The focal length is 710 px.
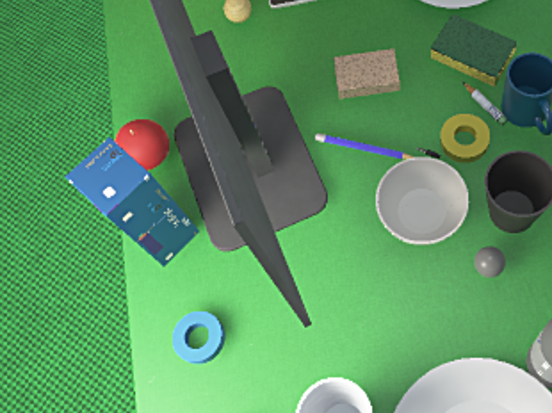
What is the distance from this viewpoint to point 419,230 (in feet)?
3.092

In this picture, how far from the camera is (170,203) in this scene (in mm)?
901

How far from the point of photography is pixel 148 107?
109.7 cm

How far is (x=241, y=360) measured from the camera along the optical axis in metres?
0.932

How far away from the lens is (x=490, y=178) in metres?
0.877

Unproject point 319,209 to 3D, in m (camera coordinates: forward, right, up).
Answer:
(0.976, 0.059, -0.004)

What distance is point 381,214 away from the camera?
92.8 centimetres

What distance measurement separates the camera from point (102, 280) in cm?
201.6

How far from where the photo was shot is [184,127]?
3.483 feet

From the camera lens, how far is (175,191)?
103.7 cm
